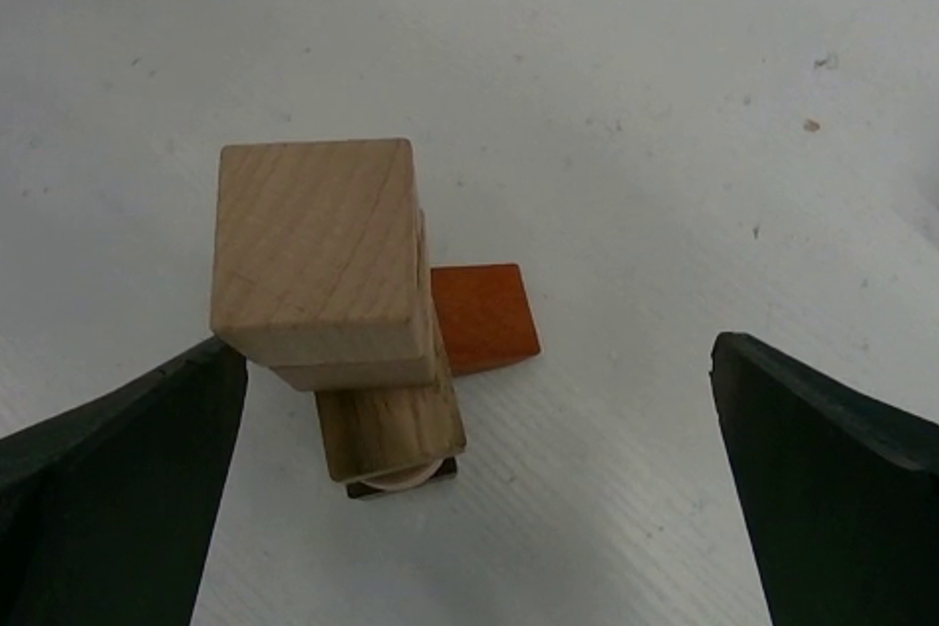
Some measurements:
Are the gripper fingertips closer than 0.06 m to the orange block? No.
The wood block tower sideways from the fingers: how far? Left by 0.023 m.
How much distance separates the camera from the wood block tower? 0.115 m.
